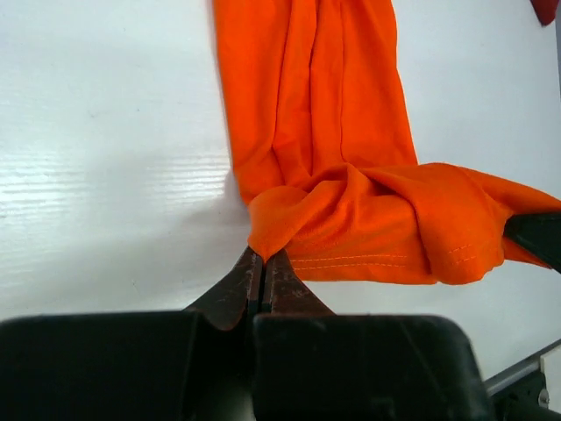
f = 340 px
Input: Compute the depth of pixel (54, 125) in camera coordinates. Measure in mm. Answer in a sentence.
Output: The range from the camera to pixel (54, 125) is 205 millimeters.
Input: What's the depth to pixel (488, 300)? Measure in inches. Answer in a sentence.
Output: The camera sees pixel (488, 300) at a depth of 17.0 inches.
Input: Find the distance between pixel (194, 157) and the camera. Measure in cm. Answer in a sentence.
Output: Pixel (194, 157) lies at roughly 24.8 centimeters from the camera.
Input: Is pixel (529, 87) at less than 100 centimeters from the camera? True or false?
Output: True
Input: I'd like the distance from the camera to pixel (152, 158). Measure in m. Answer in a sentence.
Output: The distance between the lens and pixel (152, 158) is 0.234 meters.
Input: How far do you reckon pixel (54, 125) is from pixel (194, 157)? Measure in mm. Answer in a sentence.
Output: From pixel (54, 125) to pixel (194, 157) it is 86 millimeters.
